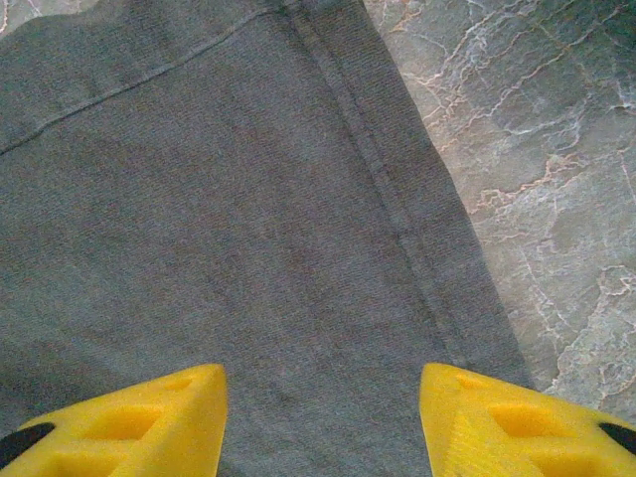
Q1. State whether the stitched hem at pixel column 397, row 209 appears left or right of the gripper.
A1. right

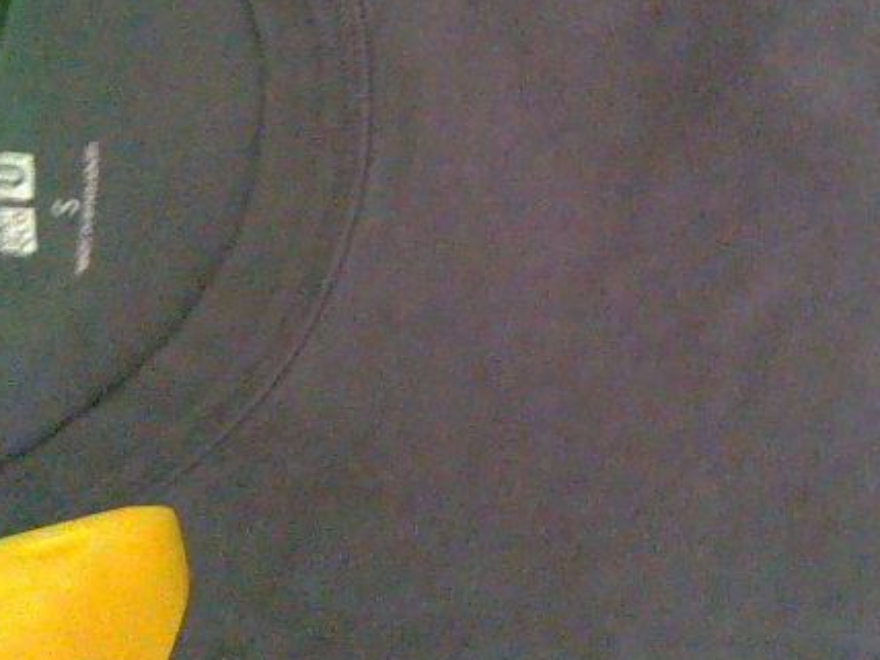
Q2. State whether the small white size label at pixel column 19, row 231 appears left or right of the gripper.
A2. left

